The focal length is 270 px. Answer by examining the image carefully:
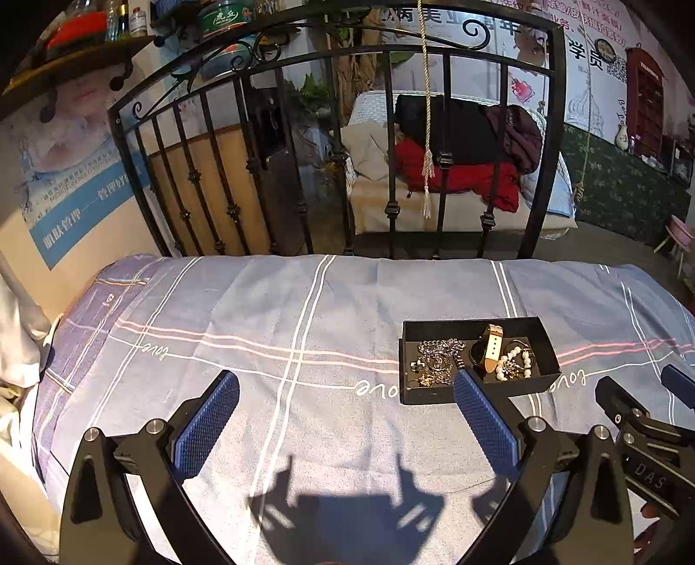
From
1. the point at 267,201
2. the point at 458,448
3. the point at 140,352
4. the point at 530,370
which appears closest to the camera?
the point at 458,448

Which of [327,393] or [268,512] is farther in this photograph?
[327,393]

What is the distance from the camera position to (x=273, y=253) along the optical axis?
76.6 cm

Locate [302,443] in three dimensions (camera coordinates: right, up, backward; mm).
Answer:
(-48, -162, -252)

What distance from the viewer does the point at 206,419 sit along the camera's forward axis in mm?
78

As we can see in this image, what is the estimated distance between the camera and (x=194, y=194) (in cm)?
69.4

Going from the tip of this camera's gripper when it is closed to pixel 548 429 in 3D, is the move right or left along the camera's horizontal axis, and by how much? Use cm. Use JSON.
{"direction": "right", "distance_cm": 6.4}

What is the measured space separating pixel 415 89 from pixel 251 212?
181.9 cm

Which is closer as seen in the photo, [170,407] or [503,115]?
[170,407]

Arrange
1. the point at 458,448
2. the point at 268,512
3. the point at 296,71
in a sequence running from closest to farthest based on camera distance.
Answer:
the point at 268,512
the point at 458,448
the point at 296,71

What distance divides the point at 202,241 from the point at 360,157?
79.0cm

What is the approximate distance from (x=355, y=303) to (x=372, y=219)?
76.5 cm

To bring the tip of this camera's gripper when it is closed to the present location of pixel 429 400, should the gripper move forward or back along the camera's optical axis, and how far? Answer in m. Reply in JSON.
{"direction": "forward", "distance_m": 0.139}

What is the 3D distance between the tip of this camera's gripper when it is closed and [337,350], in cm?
21.3

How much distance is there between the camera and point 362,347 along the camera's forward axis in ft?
1.116

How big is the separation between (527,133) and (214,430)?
1.597 meters

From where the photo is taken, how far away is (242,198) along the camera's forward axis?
673mm

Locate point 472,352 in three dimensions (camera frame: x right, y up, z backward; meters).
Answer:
(0.166, -0.077, -0.318)

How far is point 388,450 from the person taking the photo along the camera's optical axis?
0.797 feet

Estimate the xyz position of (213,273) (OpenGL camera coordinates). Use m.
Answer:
(-0.267, 0.040, -0.485)

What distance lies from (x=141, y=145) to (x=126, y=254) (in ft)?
1.317

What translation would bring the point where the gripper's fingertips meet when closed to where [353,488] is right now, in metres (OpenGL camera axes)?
(0.007, -0.158, -0.082)

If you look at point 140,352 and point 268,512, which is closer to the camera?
point 268,512

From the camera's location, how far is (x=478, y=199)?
961 millimetres

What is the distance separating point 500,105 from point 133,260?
989 millimetres

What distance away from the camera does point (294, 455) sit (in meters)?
0.242

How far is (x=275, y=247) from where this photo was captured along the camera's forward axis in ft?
2.460
